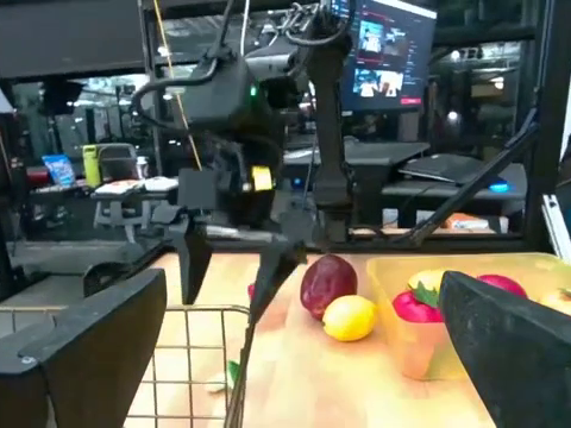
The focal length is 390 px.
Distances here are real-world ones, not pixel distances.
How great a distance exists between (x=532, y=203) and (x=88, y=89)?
3643 mm

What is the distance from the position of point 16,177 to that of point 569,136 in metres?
2.48

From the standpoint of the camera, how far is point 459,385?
375 mm

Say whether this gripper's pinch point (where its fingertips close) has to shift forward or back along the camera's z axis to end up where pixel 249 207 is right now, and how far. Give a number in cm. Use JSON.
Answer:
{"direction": "forward", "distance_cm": 24.4}

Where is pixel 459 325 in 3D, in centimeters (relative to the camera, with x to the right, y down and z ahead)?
(4.4, 2.8, 9.9)

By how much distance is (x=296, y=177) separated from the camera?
122.4cm

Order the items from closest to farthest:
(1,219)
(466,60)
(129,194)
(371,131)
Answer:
(371,131), (129,194), (1,219), (466,60)

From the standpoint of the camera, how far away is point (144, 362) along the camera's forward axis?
9.0 cm

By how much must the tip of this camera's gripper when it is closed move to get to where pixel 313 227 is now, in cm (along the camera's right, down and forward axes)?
(1.7, -0.9, 21.8)

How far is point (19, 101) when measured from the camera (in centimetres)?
335.8

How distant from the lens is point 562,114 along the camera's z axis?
680 mm

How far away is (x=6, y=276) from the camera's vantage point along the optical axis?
7.939 feet

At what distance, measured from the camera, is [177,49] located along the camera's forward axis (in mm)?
3141

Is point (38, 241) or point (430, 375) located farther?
point (38, 241)

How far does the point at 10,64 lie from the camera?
3.12 meters

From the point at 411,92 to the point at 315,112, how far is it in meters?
0.94

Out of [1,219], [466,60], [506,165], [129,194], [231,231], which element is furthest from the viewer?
[466,60]

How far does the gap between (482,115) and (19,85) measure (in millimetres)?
3956

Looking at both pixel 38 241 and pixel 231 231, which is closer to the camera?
pixel 231 231

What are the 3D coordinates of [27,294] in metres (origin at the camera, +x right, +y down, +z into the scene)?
(-1.665, 0.519, 2.404)

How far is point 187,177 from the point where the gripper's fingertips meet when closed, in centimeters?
24.5

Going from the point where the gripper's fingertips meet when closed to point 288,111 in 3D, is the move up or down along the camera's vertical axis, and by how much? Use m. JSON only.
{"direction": "up", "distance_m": 0.125}

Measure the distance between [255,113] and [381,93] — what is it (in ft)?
3.89

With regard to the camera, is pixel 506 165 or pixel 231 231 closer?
pixel 231 231

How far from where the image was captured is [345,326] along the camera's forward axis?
0.45 meters

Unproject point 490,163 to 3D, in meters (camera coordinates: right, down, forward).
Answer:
(0.379, -0.093, 0.723)

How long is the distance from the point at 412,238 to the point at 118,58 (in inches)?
124.60
